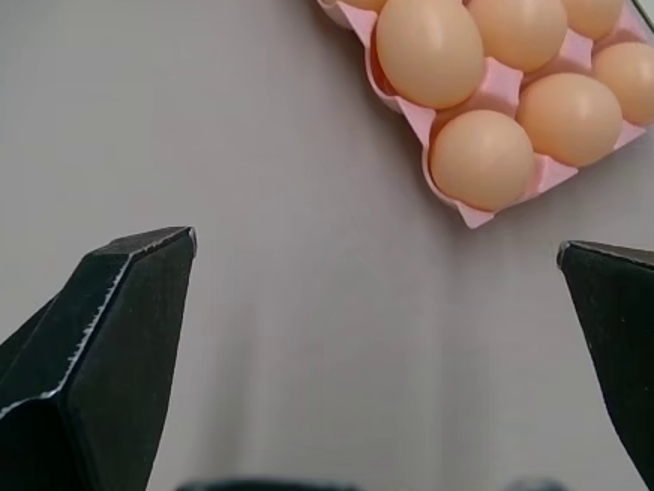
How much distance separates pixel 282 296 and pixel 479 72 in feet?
0.372

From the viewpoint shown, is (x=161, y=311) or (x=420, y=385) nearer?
(x=161, y=311)

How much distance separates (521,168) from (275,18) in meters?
0.127

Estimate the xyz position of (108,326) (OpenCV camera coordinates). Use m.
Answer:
(-0.024, 0.009, 0.065)

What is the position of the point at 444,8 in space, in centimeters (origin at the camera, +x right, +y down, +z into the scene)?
(4.4, -8.9, 21.8)

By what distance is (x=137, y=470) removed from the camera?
75 mm

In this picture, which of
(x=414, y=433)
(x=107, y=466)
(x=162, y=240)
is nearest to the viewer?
(x=107, y=466)

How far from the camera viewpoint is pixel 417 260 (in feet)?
0.780

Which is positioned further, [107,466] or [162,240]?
[162,240]

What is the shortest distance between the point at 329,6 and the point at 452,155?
8.0cm

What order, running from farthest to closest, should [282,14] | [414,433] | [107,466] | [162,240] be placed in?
[282,14] > [414,433] > [162,240] > [107,466]

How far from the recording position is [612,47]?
0.845ft

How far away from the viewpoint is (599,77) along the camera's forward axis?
25.2 centimetres

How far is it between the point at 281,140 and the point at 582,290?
16.5cm

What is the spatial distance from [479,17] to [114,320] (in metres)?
0.219

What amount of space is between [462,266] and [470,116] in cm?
6.1

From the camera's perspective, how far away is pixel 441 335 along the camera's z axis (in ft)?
0.749

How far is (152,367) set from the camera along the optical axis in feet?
0.265

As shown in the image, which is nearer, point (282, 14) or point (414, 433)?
point (414, 433)

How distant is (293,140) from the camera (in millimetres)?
242

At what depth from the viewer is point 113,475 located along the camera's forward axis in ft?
0.219

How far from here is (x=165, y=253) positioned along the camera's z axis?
0.086 meters

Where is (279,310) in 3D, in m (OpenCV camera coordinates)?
(-0.017, 0.023, 0.216)
